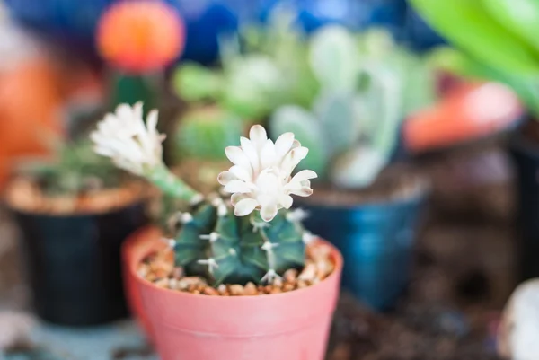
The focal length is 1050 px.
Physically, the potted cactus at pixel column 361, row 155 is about 13.9 centimetres in length.
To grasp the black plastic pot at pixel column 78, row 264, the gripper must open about 5.3 centimetres.
